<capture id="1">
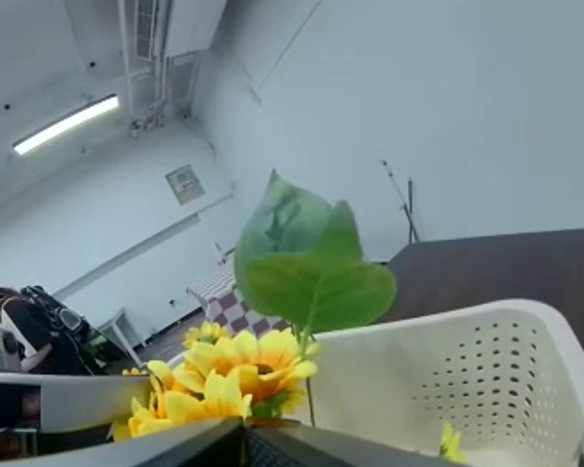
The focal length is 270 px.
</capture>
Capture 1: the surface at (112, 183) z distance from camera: 11.3 ft
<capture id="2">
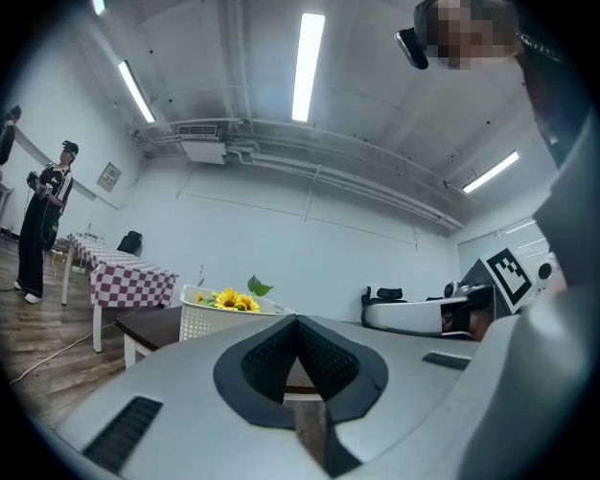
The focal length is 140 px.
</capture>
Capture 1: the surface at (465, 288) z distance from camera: 1.3 ft
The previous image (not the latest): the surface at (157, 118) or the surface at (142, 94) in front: the surface at (142, 94)
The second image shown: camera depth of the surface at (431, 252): 8.5 ft
